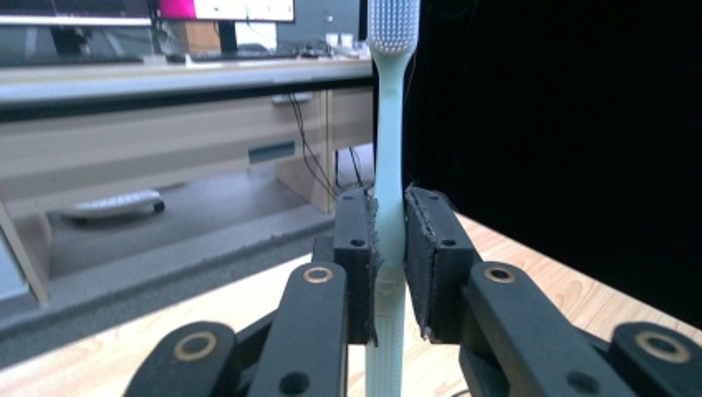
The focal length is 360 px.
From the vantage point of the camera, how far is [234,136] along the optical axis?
139.7 cm

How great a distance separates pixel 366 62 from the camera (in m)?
1.431

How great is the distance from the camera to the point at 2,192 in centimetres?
108.1

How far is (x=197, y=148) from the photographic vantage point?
4.392ft

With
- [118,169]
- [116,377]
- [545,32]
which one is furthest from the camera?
[118,169]

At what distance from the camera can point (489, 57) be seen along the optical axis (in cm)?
120.1

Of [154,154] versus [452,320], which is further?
[154,154]

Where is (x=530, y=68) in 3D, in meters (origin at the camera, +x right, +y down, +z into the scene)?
(0.546, -0.396, 1.086)

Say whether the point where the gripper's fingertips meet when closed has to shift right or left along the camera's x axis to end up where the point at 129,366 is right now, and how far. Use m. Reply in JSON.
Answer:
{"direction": "left", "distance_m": 0.211}

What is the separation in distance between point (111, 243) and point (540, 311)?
1.858 metres

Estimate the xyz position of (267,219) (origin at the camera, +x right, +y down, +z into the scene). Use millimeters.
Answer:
(-411, 100, 1763)

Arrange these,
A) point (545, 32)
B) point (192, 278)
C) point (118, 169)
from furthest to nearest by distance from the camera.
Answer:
point (192, 278) → point (118, 169) → point (545, 32)

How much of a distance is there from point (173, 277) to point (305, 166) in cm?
78.9

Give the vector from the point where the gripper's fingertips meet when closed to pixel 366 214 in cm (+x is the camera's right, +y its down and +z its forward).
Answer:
(-0.6, -0.3, -2.2)

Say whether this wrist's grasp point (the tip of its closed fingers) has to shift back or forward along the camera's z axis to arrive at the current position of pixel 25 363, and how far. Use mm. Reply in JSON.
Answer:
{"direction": "forward", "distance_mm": 211}

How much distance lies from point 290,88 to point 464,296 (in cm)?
118.8

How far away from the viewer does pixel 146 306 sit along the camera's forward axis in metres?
1.247

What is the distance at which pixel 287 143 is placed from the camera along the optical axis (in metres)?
1.533

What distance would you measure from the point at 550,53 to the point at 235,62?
3.607ft

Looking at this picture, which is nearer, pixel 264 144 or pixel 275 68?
pixel 275 68

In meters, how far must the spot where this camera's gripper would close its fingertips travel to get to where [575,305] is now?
0.389

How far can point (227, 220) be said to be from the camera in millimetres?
1749

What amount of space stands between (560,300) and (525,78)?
2.982ft

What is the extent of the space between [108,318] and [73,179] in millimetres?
477

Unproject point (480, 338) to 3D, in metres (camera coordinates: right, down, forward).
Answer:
(0.026, 0.028, 0.071)

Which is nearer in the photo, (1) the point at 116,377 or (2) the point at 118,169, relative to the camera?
(1) the point at 116,377

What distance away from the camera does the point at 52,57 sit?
1297 millimetres
